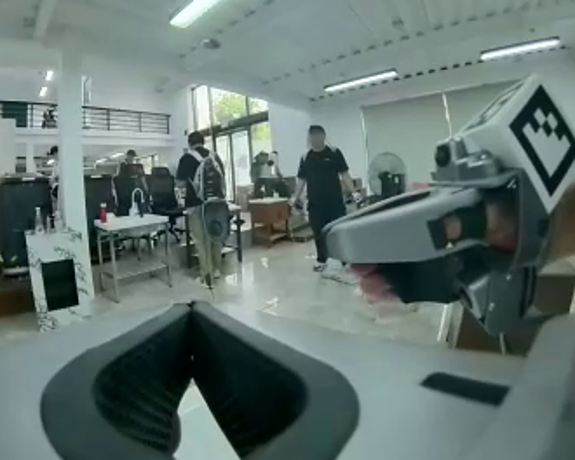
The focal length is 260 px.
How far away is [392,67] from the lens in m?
4.330

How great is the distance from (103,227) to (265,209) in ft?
9.373

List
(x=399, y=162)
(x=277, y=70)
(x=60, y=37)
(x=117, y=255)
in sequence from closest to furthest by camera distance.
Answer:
(x=60, y=37)
(x=117, y=255)
(x=277, y=70)
(x=399, y=162)

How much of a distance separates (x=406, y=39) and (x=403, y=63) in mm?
1020

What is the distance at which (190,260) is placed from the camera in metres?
3.442

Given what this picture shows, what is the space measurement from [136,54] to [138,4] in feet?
2.788

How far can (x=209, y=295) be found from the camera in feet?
8.724

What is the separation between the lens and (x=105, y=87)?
4.830 metres

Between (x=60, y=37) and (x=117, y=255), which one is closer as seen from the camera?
(x=60, y=37)

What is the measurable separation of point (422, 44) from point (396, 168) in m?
2.135

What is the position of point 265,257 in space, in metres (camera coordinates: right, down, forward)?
(-0.319, 0.414, 4.081)

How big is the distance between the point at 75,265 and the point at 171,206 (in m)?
2.215

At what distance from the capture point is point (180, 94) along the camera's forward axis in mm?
5549

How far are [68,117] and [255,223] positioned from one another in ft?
11.528

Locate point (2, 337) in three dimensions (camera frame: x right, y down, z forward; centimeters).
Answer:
(-211.5, 101.4, 125.4)

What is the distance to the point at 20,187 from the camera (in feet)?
5.378

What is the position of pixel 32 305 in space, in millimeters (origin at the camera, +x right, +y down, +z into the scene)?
(-2288, 858, 1703)

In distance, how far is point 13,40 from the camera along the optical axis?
44.02 inches

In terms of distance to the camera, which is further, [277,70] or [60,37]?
[277,70]

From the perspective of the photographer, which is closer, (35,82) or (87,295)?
(87,295)

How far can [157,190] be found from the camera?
12.000 ft

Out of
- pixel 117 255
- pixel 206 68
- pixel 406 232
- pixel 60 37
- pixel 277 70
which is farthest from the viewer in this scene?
pixel 277 70

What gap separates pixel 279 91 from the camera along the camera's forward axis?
499.2 cm
